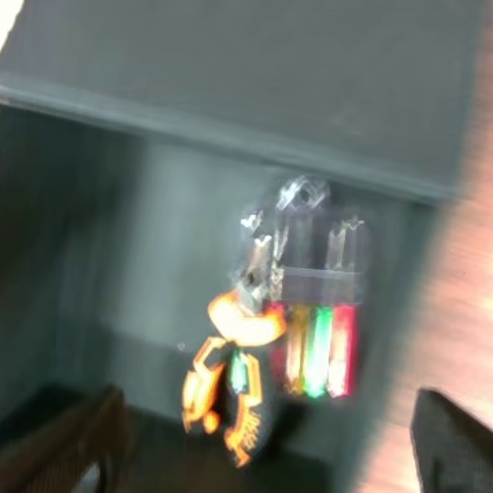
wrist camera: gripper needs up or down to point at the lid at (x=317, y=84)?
up

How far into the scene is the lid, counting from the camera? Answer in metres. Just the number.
0.187

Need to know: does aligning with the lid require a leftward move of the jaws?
no

